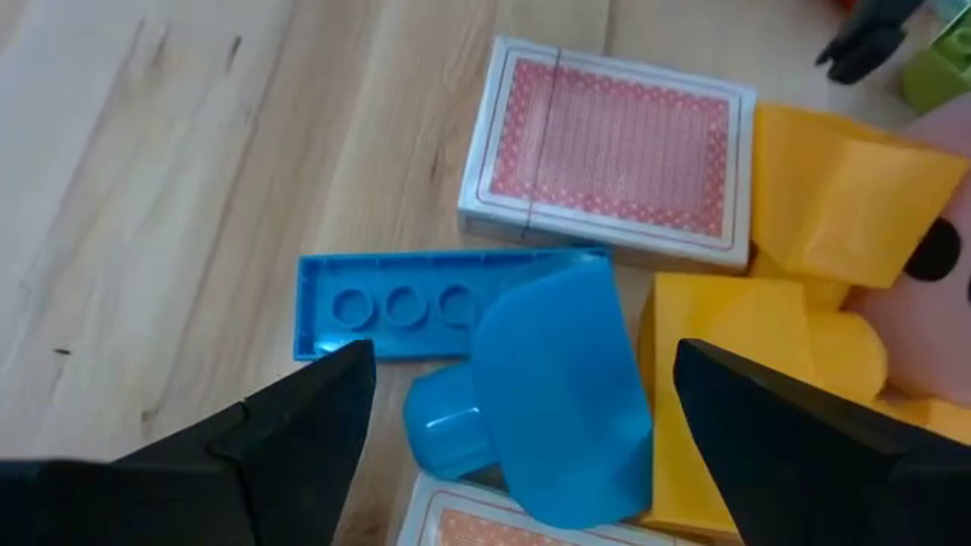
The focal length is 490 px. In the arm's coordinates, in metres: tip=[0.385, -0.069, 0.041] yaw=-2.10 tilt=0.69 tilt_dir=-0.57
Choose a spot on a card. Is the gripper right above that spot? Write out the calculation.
Card: at (609, 164)
Going straight down, the gripper lands at: (532, 364)
Gap right in the picture ≈ 0.030 m
Gap up in the picture ≈ 0.068 m
Picture right, in the arm's axes = (cos(yaw), sin(yaw)) = (cos(-2.10), sin(-2.10)) = (-0.505, -0.863)
Picture up, in the arm's axes = (-sin(yaw), cos(yaw)) = (0.863, -0.505)
Move = gap right × picture right + gap up × picture up = 0.030 × (-0.505, -0.863) + 0.068 × (0.863, -0.505) = (0.044, -0.060) m
Target = tip + move = (0.385, -0.069) + (0.044, -0.060) = (0.429, -0.129) m
Length of the move = √(0.044² + (-0.060)²) = 0.074 m
Lined up (within 0.02 m)? 0.074 ≥ 0.02, so no
